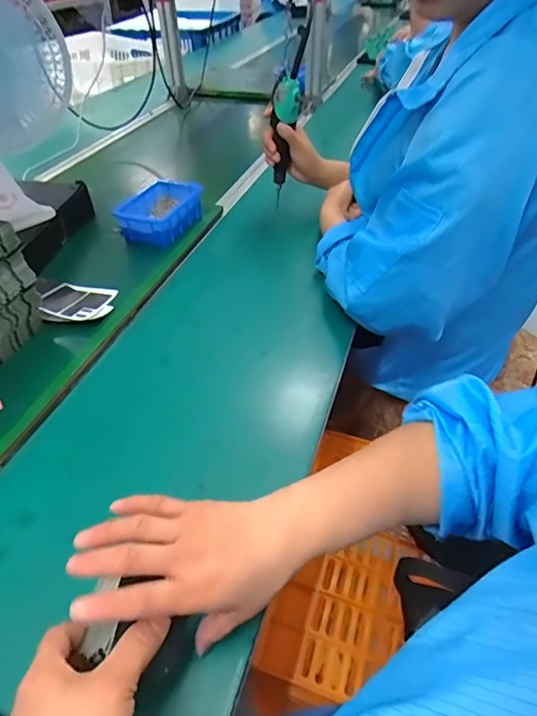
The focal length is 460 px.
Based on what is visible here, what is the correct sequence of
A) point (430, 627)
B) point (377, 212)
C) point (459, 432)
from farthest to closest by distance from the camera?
point (377, 212), point (459, 432), point (430, 627)

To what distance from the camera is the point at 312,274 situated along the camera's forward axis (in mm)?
740

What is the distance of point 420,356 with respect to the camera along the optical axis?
28.11 inches

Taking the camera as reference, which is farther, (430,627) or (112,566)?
(112,566)

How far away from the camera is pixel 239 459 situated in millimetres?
567

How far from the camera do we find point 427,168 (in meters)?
0.49

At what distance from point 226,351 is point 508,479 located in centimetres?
41.1

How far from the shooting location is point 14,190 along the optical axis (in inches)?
27.13

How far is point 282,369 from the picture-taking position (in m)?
0.64

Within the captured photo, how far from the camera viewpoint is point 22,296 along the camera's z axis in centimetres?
54.8

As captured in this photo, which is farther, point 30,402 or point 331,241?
point 331,241

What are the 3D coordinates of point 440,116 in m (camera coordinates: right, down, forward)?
(0.172, -0.241, 0.458)

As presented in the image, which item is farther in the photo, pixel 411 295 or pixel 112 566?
pixel 411 295

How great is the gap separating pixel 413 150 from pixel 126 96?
1.27 meters

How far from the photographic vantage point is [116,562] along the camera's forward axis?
30.4 cm

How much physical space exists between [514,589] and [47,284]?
649mm

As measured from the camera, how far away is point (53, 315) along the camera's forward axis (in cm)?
60.6

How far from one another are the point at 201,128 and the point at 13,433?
1290mm

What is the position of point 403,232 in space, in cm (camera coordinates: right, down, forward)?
(15.2, -14.2, 51.8)

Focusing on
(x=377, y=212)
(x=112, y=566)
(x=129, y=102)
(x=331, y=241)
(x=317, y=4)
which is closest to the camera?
(x=112, y=566)

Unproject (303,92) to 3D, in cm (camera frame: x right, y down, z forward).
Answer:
(9.5, -71.7, 123.6)

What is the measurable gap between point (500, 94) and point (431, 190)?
10.5 cm
